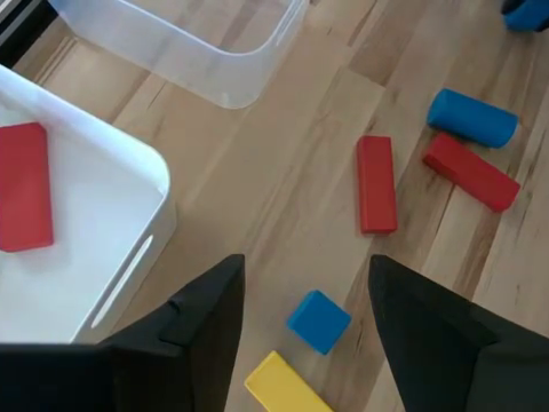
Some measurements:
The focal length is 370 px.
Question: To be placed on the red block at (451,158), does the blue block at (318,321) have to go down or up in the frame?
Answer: Up

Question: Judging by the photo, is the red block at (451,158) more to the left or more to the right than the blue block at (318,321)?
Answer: Right

